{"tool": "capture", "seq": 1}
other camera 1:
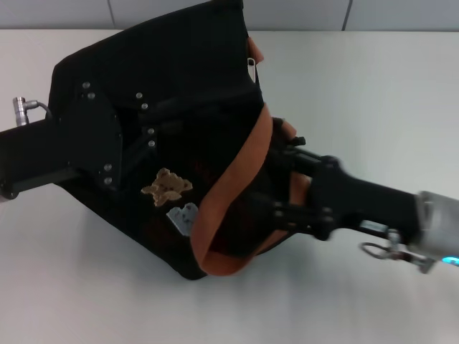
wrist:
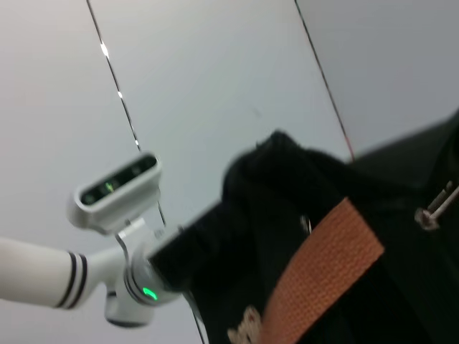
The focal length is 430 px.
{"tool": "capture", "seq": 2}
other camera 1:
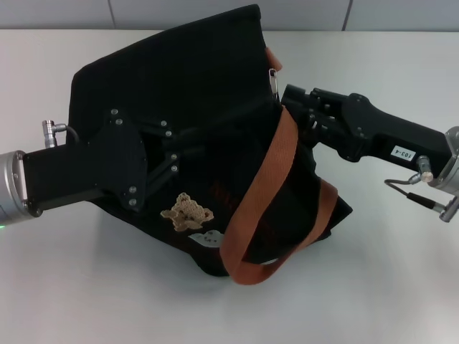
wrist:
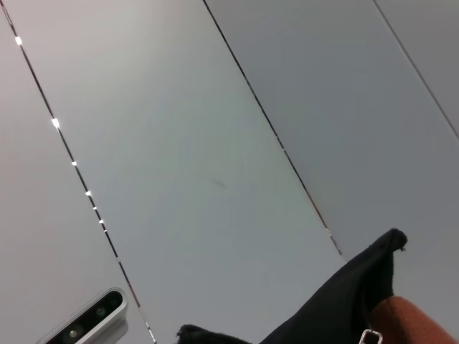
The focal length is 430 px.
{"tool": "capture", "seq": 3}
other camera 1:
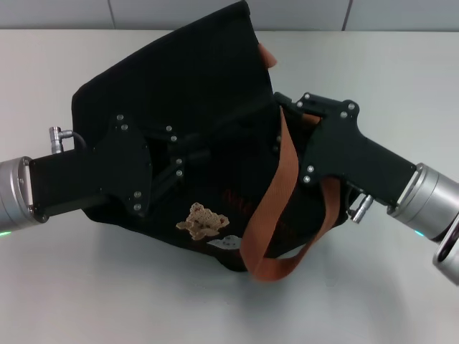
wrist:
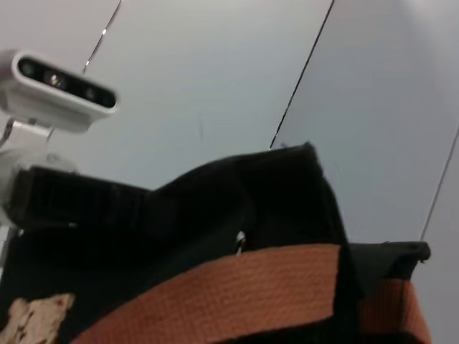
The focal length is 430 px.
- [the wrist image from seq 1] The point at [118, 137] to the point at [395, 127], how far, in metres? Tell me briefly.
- 0.481 m
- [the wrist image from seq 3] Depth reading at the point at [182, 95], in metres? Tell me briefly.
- Around 0.809 m.
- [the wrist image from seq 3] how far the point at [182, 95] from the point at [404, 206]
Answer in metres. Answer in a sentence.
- I get 0.431 m.
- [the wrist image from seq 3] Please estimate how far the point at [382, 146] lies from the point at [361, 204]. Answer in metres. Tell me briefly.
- Around 0.106 m.
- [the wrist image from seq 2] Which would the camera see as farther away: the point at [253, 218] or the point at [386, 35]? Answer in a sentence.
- The point at [253, 218] is more distant.
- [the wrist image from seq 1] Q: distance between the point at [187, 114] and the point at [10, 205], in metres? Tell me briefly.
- Close to 0.336 m.
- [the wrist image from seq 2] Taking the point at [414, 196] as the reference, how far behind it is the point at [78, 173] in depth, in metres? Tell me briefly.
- Approximately 0.154 m.
